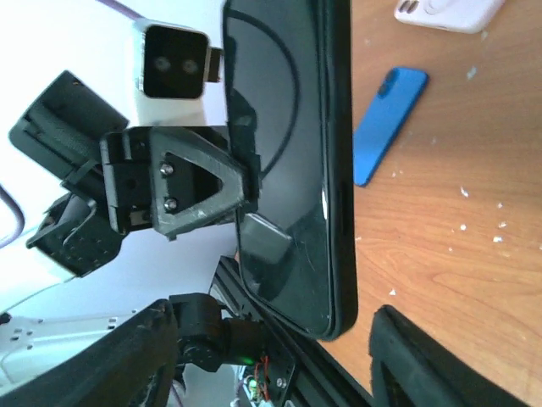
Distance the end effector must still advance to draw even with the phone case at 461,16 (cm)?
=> 31 centimeters.
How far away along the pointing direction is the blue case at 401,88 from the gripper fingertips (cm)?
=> 34 centimeters.
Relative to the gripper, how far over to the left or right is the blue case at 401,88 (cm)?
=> Right by 15 centimeters.
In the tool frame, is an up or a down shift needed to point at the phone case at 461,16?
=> Up.
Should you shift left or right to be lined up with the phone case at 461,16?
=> Right.
